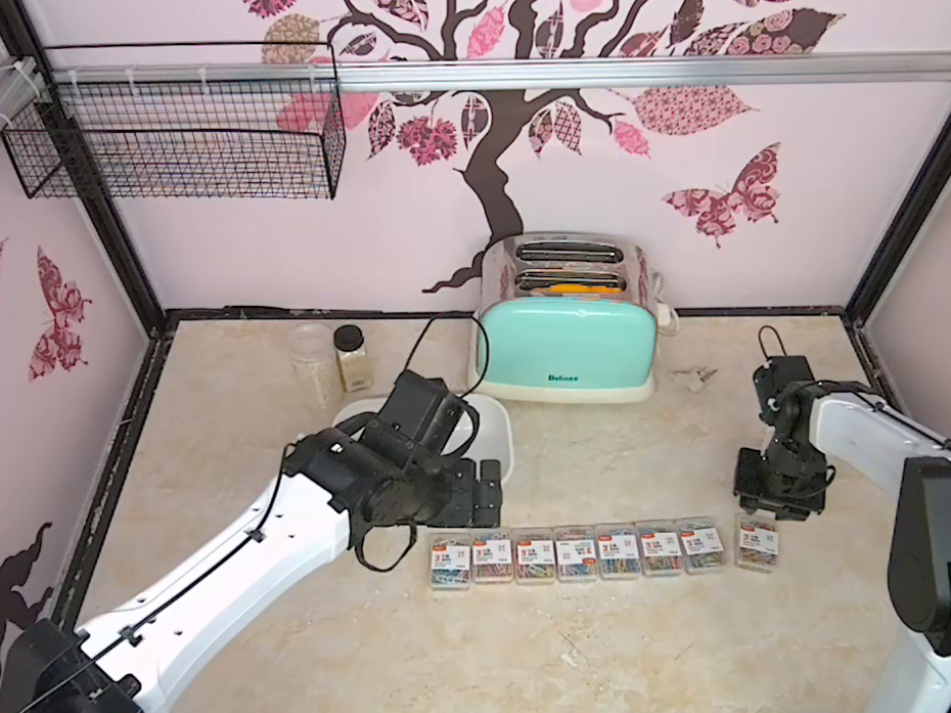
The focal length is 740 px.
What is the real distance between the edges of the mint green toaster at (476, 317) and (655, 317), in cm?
24.4
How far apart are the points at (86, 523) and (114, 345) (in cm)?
27.4
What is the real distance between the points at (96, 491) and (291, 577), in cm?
70.1
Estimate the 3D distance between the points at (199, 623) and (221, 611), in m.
0.016
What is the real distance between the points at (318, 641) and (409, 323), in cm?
53.3
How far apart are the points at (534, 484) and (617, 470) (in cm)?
12.3
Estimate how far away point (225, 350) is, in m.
1.212
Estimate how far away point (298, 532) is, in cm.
50.8
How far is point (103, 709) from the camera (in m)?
0.404
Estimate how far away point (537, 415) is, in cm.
110.8
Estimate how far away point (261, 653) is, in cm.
88.4
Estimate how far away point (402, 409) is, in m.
0.619
